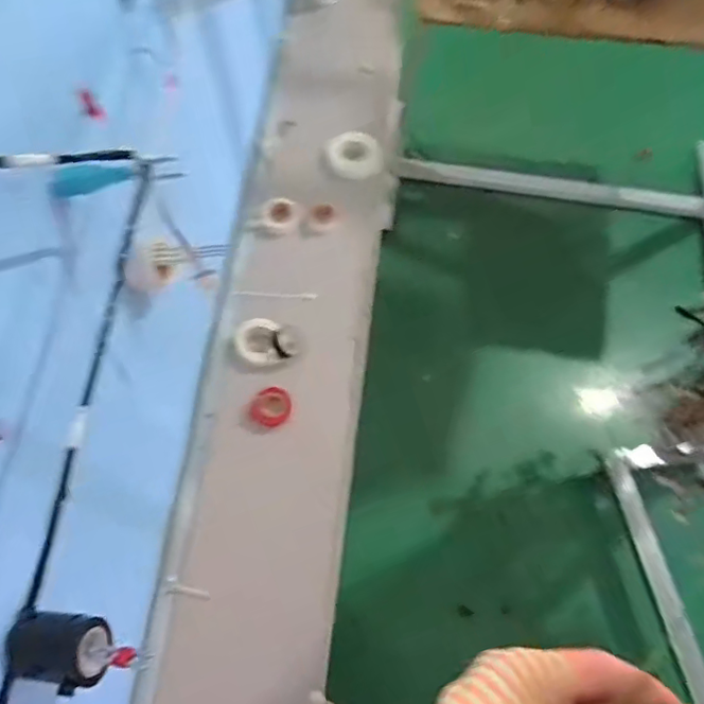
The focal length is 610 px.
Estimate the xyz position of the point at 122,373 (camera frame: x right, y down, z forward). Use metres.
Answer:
(-0.271, 0.026, 0.681)

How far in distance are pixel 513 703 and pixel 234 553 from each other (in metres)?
0.542

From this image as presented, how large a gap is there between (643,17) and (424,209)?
672mm

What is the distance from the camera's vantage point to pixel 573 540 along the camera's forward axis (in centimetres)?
140.1

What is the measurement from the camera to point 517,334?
1.809 metres

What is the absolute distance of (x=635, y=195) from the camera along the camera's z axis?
173.9 cm

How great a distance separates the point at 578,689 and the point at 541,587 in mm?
1215

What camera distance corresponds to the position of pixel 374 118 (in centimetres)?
111.1

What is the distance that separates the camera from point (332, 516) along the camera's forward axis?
0.795 meters

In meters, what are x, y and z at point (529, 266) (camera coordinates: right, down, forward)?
(0.470, -0.223, 1.761)

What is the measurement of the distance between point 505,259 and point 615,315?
0.320 meters

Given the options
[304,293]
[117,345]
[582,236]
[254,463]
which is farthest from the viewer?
[582,236]

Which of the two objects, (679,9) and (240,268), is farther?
(679,9)

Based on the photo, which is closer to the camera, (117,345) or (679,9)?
(117,345)

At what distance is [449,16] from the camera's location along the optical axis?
1165 mm

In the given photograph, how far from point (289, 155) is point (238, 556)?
28.29 inches

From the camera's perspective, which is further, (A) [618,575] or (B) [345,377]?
(A) [618,575]

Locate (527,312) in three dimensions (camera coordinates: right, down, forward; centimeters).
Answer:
(47.3, -10.1, 178.0)

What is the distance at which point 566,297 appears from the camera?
1714 mm

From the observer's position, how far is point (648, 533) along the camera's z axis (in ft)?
4.399

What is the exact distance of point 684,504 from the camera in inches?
42.65

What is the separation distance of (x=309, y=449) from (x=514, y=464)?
0.806 m

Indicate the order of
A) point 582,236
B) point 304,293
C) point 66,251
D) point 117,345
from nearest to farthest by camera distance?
point 66,251, point 117,345, point 304,293, point 582,236
